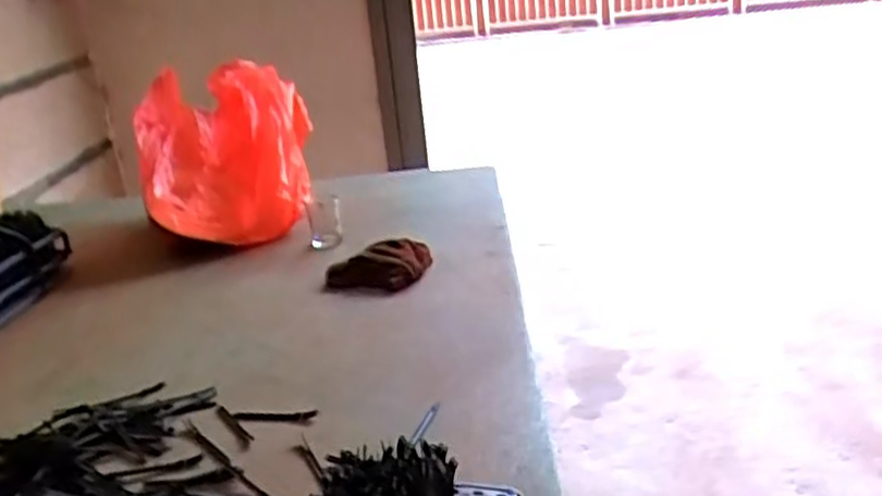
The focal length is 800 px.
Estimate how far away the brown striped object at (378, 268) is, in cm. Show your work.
Endpoints: (329, 266), (431, 266)
Physical size ≈ 13.7 cm
Size in the image = 431 - 329 = 102 px
Distance = focal length * physical size / size in the image = 800 * 13.7 / 102 = 107.5 cm
